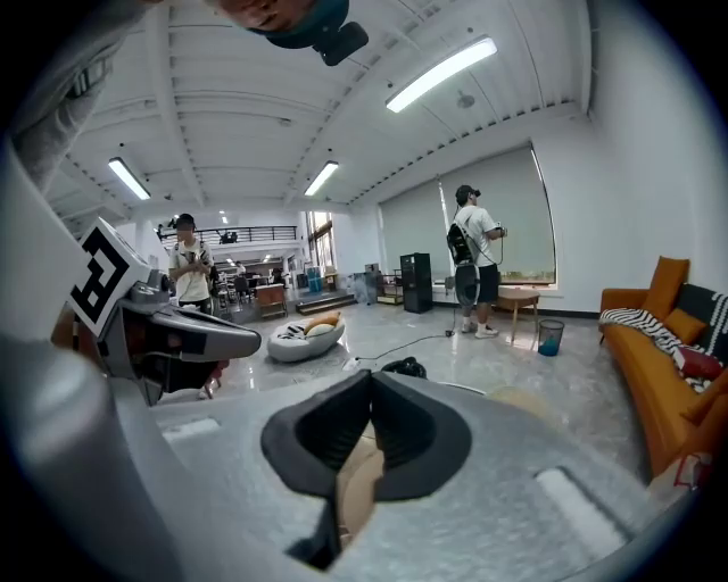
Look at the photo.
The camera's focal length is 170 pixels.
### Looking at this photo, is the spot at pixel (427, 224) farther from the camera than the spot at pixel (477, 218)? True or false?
True

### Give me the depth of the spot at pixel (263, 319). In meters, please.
~3.56m

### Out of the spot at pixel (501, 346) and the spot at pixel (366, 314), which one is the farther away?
The spot at pixel (366, 314)

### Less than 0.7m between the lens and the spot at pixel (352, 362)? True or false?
False

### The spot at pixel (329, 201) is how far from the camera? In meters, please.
~4.49m

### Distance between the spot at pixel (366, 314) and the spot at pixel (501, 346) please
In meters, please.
~2.40m

